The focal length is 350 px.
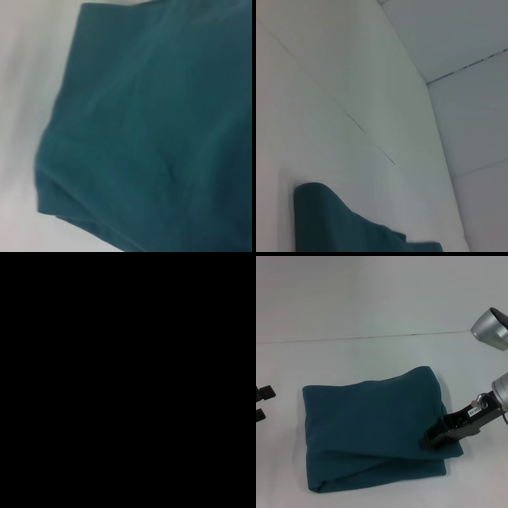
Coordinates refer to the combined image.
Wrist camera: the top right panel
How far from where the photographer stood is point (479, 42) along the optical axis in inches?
46.38

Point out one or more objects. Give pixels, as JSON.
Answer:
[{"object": "shirt", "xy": [350, 237]}]

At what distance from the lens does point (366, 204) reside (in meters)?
0.449

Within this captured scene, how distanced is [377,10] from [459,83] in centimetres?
41.8

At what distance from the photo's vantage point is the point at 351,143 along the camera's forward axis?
0.475m

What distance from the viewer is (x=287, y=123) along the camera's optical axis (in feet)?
1.141

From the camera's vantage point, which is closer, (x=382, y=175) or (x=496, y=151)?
(x=382, y=175)

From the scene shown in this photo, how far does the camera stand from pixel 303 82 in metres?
0.411

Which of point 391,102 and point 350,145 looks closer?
point 350,145

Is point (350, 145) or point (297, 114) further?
point (350, 145)

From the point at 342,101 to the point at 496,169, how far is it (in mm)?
671

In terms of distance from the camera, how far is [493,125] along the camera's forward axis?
3.612ft

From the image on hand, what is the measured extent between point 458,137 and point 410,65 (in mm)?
276

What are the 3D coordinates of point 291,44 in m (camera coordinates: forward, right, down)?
(0.419, -0.107, -0.097)

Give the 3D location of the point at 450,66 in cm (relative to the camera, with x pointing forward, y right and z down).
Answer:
(124.3, 23.8, -20.8)

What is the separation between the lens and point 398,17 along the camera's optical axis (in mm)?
1075

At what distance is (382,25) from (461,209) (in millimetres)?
558

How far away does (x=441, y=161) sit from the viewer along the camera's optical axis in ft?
3.421
